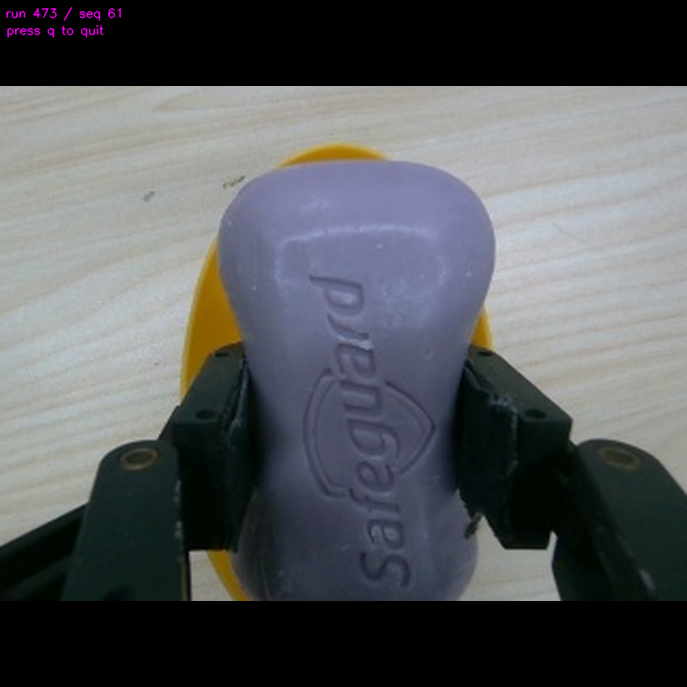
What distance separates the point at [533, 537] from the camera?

About 3.0 in.

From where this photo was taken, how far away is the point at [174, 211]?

About 7.1 in.

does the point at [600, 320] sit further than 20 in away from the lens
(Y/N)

N.

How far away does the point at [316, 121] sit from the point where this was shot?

About 7.5 in.

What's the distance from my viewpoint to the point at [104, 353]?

About 6.6 in.

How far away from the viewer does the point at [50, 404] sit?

About 6.5 in.

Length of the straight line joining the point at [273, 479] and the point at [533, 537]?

About 1.7 in.

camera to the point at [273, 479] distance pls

About 3.3 in.

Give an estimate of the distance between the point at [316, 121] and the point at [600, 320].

About 5.4 in.

